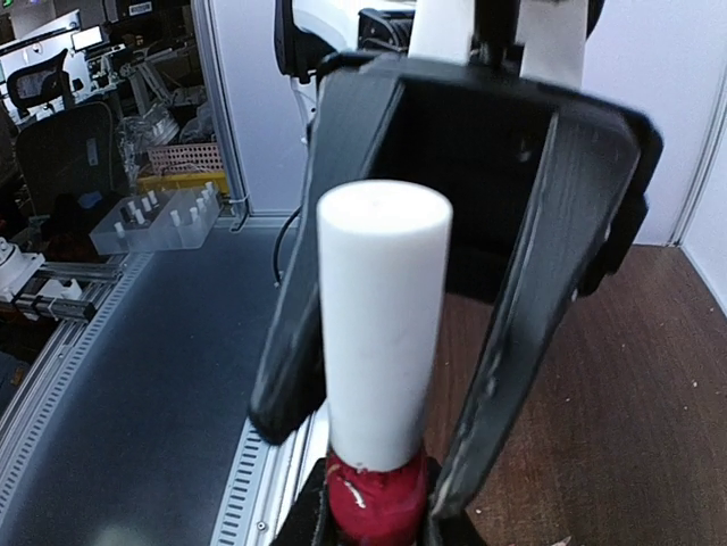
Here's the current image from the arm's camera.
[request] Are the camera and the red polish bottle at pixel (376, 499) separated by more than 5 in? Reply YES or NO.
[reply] NO
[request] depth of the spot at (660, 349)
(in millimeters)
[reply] approximately 487 mm
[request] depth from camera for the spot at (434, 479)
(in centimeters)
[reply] approximately 7.2 cm
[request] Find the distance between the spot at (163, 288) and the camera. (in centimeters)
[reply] approximately 64.3 cm
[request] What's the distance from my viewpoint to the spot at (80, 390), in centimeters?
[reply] approximately 46.7 cm
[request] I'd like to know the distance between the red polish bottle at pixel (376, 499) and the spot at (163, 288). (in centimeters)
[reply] approximately 69.5 cm
